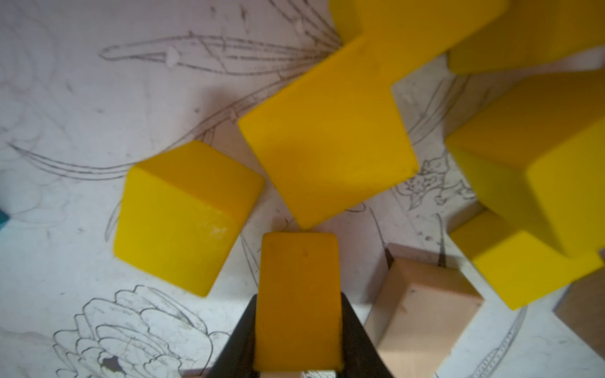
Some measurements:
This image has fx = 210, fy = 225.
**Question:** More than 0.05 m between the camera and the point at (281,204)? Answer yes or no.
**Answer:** yes

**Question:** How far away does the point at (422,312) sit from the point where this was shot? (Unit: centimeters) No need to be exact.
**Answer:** 8 cm

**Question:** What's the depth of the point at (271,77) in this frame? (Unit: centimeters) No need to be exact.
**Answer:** 7 cm

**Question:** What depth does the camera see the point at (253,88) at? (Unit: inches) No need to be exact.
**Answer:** 3 in

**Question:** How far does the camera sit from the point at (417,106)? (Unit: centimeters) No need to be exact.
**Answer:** 7 cm

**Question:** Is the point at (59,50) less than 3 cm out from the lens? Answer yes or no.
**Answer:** no

